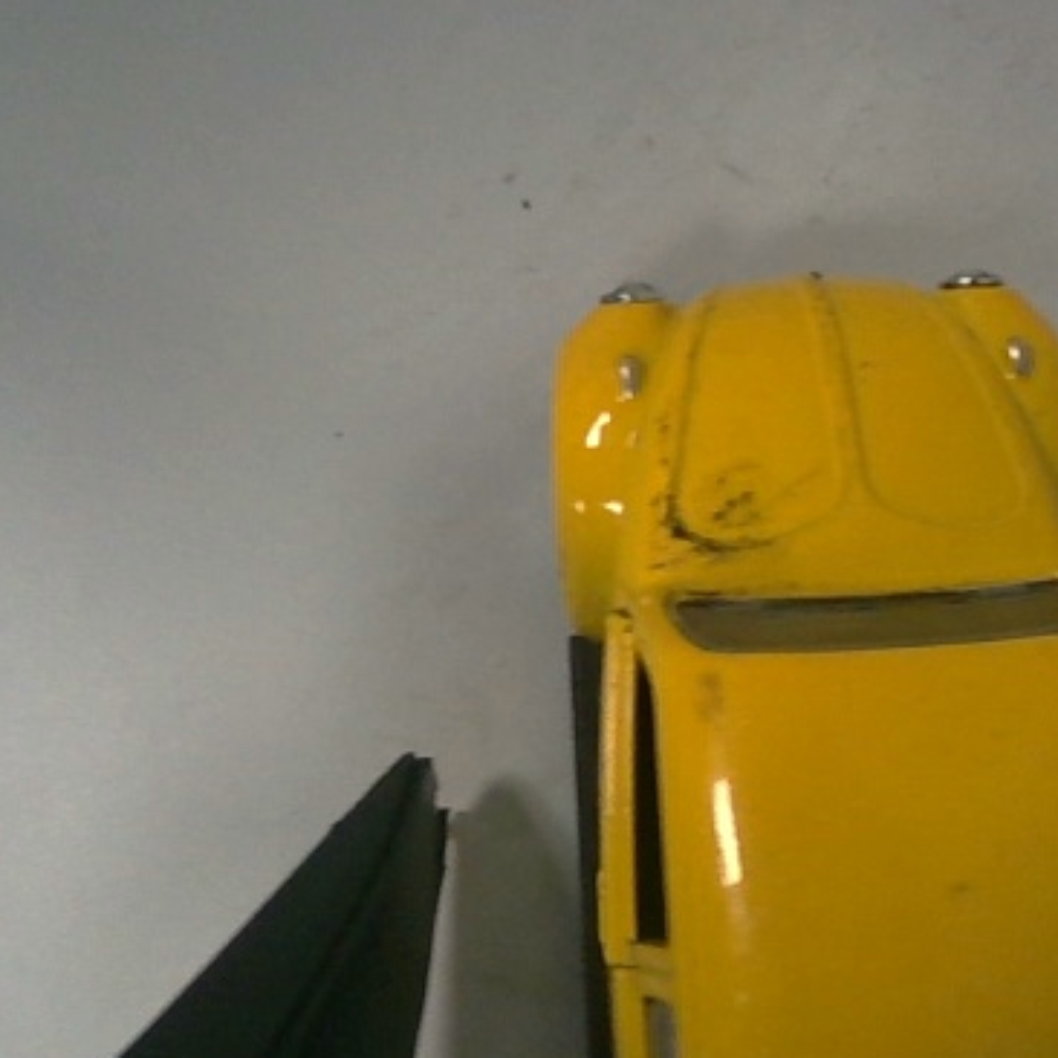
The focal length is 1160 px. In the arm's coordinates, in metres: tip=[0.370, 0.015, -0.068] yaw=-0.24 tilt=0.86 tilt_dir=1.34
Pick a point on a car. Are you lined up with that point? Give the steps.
Car: at (900, 952)
Spot straight below the gripper: (712, 769)
Error right in the image ≈ 0.010 m
Error up in the image ≈ -0.014 m
Image right, in the arm's axes = (cos(yaw), sin(yaw)) = (cos(-0.24), sin(-0.24)) = (0.971, -0.238)
Image up, in the arm's axes = (-sin(yaw), cos(yaw)) = (0.238, 0.971)
Move = error right · image right + error up · image up = 0.010 · (0.971, -0.238) + (-0.014) · (0.238, 0.971) = (0.006, -0.016) m
Target = tip + move = (0.370, 0.015) + (0.006, -0.016) = (0.376, -0.001) m
Distance to move = √(0.006² + (-0.016)²) = 0.017 m
Lined up (within 0.02 m)? 0.017 < 0.02, so yes
